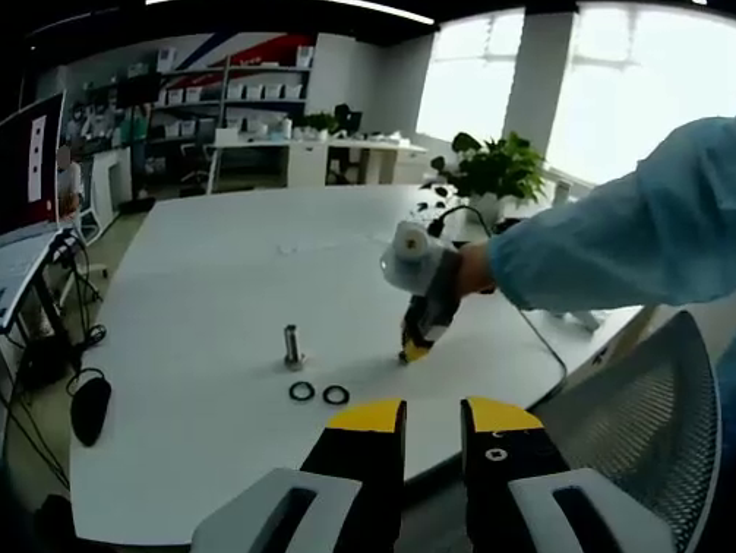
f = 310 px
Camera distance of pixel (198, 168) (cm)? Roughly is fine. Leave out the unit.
400
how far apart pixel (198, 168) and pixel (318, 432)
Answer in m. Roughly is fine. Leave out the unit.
4.78
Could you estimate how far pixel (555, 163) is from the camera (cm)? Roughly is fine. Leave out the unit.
233
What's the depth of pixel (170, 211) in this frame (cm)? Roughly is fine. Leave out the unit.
95
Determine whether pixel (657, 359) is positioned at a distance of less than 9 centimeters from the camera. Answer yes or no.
no
